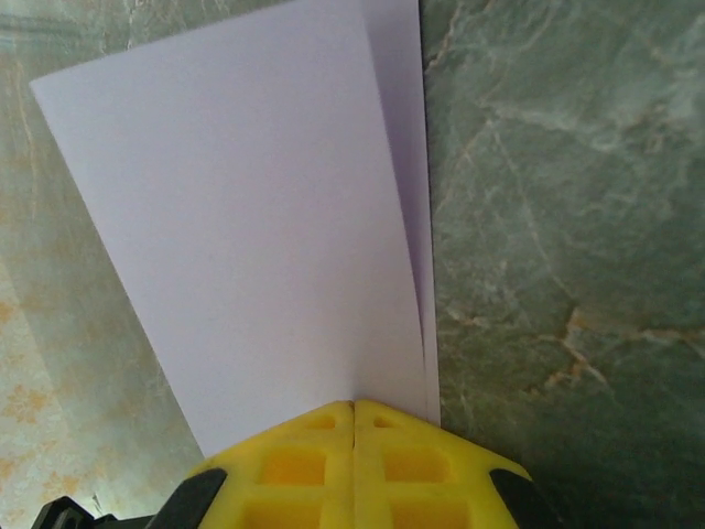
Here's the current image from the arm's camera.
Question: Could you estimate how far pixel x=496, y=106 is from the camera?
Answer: 5.4 centimetres.

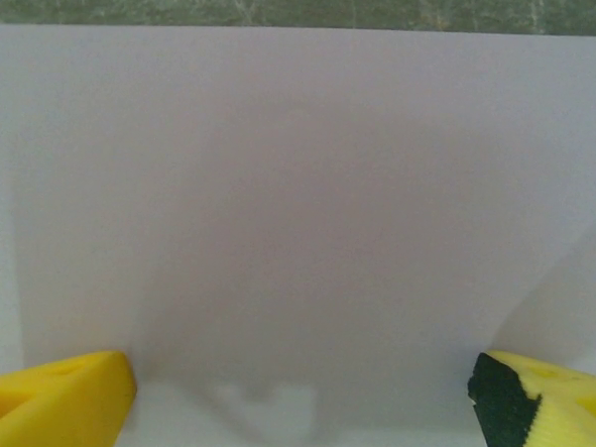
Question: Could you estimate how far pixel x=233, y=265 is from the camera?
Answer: 9.0 centimetres.

